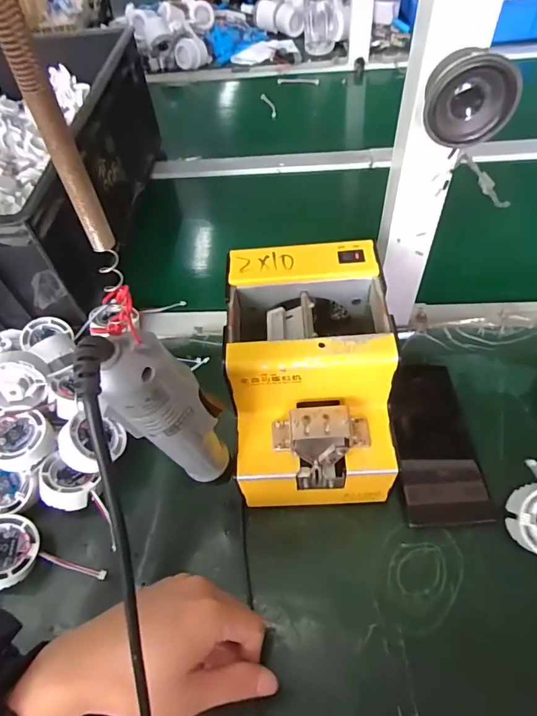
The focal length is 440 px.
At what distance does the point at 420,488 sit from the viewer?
0.390 meters

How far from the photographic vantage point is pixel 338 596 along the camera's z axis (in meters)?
0.349

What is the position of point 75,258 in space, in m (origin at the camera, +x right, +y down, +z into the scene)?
(-0.213, -0.110, 0.489)

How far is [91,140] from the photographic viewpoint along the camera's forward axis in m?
0.521

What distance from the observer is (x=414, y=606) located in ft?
1.129

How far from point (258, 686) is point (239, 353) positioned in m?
0.216

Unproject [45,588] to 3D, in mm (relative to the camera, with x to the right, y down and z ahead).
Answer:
(-192, 198, 382)

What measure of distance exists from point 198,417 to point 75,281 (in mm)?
319

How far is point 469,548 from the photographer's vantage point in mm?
366

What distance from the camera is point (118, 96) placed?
60.2 centimetres

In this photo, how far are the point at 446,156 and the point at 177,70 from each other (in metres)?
0.841

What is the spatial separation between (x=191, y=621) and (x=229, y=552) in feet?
0.343

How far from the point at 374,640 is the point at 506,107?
1.244 feet

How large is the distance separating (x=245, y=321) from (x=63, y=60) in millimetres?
597

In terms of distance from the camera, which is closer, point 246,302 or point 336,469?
point 336,469

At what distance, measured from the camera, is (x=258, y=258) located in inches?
14.56

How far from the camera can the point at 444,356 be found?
1.557ft

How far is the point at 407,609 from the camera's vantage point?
34.4cm

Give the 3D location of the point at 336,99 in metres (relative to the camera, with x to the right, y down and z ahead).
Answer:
(0.162, -0.620, 1.064)

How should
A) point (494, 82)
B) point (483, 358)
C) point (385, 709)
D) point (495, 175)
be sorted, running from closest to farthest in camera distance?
point (494, 82) < point (385, 709) < point (483, 358) < point (495, 175)

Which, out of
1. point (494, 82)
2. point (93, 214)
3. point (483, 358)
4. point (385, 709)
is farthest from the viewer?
point (483, 358)
